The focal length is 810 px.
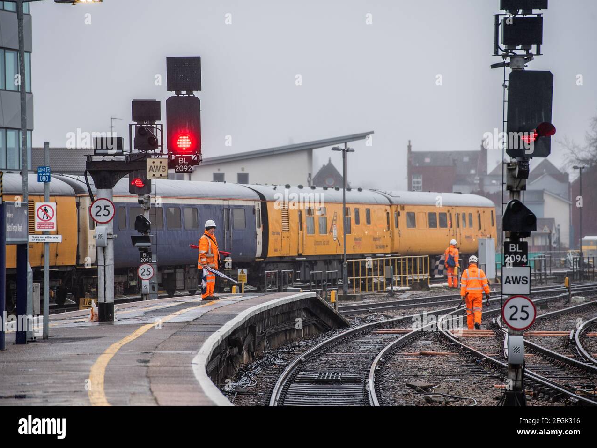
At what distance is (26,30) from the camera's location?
43.6 meters

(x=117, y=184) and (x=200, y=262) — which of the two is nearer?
(x=200, y=262)

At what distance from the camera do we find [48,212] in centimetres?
1351

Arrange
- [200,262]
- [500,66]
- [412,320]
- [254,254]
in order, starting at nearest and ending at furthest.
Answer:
[500,66], [200,262], [412,320], [254,254]

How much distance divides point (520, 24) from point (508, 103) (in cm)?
101

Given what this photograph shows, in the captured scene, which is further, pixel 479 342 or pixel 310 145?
pixel 310 145

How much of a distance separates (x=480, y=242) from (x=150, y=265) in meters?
20.2

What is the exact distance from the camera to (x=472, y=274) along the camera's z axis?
20.5 metres

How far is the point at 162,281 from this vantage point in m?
27.3

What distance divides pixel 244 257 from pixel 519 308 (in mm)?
20285

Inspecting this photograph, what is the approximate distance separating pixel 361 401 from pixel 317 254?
21.2 metres

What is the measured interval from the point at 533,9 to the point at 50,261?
54.0 ft

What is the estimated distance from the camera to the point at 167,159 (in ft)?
50.0

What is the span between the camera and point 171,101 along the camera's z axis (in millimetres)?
15002

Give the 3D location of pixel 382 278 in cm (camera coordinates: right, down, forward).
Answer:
(379, 244, 3678)

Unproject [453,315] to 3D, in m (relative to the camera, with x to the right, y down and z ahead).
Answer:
(4.70, 2.77, 24.61)

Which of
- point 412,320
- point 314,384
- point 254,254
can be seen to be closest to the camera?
point 314,384

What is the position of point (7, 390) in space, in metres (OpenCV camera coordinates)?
(-3.21, 1.84, 8.99)

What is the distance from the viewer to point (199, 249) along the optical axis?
58.9 feet

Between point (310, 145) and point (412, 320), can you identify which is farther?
point (310, 145)

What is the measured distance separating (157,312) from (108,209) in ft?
10.6

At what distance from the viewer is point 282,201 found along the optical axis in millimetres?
31704
